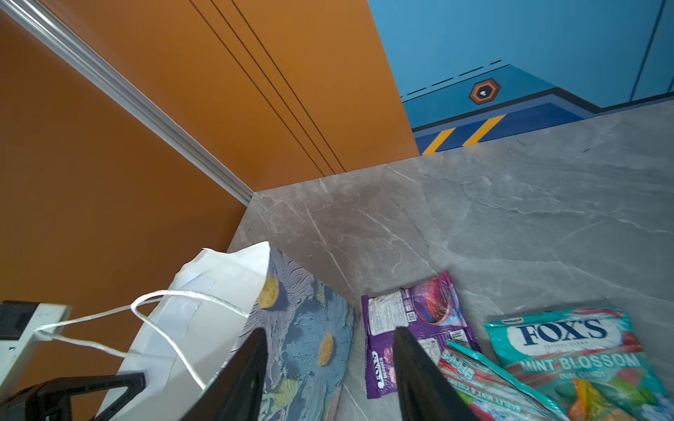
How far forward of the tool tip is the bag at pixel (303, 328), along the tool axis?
4.7 inches
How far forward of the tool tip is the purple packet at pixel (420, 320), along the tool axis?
7.0 inches
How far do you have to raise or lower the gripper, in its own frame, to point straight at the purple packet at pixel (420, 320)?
down by 8.5 inches
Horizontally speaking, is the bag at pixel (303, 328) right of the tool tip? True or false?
false
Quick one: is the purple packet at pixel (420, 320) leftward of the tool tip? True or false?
false
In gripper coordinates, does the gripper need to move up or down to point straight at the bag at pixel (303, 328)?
down
